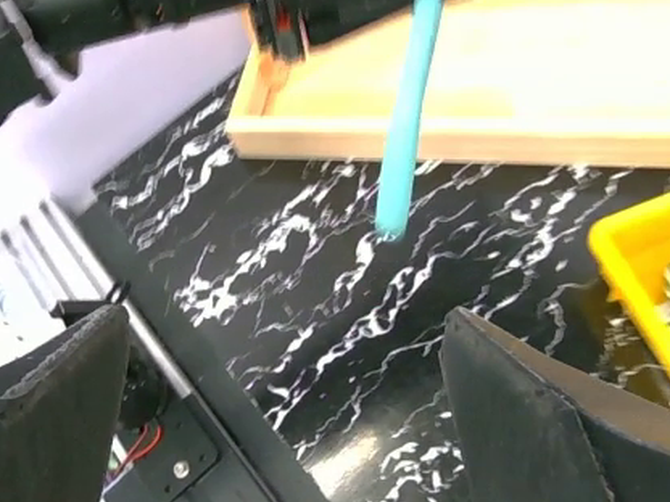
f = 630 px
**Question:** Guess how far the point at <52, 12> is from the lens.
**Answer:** 27.1cm

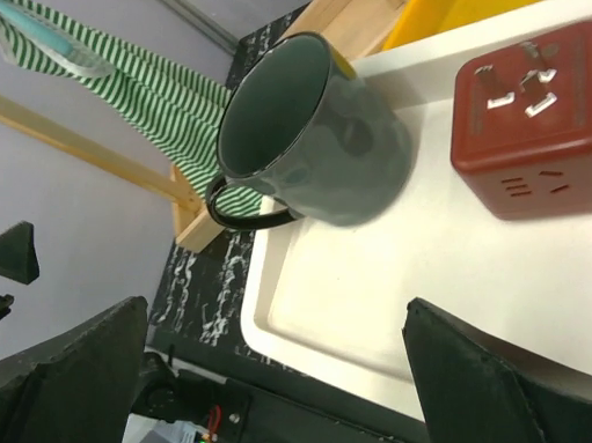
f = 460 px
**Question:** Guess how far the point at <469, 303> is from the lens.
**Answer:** 22.4cm

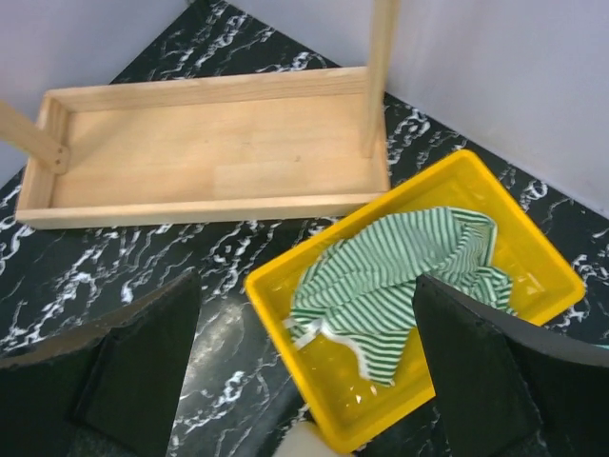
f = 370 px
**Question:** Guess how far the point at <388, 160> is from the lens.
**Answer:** 60.5cm

